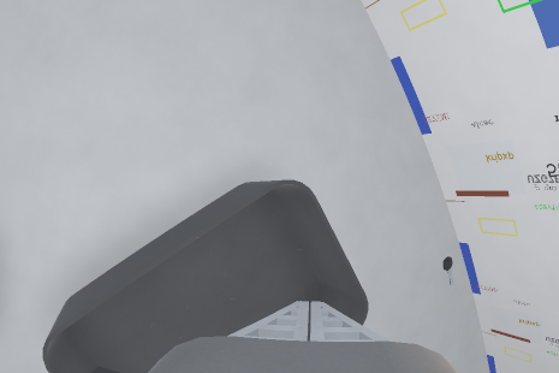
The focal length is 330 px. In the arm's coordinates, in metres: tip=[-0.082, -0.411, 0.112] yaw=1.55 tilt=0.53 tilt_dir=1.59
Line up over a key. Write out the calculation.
Key: at (447, 268)
Spot straight below the gripper: (204, 244)
Gap right in the image ~ 0.338 m
Gap up in the image ~ -0.055 m
Image right, in the arm's axes = (cos(yaw), sin(yaw)) = (cos(1.55), sin(1.55)) = (0.021, 1.000)
Image up, in the arm's axes = (-sin(yaw), cos(yaw)) = (-1.000, 0.021)
Move = gap right * image right + gap up * image up = 0.338 * (0.021, 1.000) + (-0.055) * (-1.000, 0.021) = (0.062, 0.337) m
New position = tip + move = (-0.082, -0.411) + (0.062, 0.337) = (-0.020, -0.074) m
Length of the move = sqrt(0.062**2 + 0.337**2) = 0.343 m
Lined up before moving (within 0.02 m)? 0.343 >= 0.02, so no
